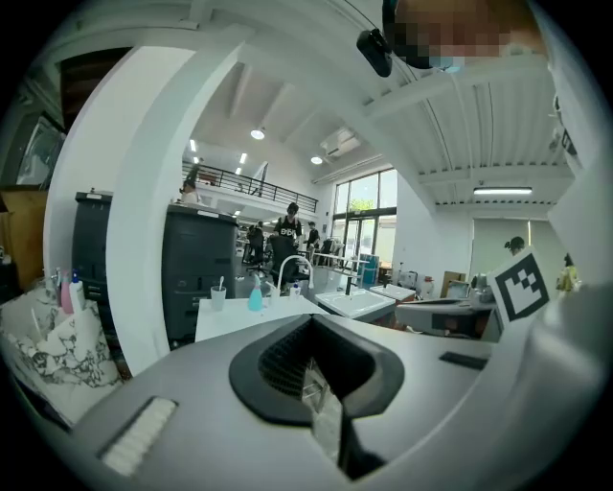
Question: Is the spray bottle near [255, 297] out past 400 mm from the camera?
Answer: Yes

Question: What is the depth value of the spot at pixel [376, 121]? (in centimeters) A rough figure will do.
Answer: 127 cm

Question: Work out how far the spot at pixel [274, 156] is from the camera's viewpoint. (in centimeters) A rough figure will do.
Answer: 557 cm

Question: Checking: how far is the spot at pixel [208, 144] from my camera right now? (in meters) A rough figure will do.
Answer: 4.17 m

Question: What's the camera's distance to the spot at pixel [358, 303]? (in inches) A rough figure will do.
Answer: 45 in

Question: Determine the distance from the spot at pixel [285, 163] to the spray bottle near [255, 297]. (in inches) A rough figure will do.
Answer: 258 in

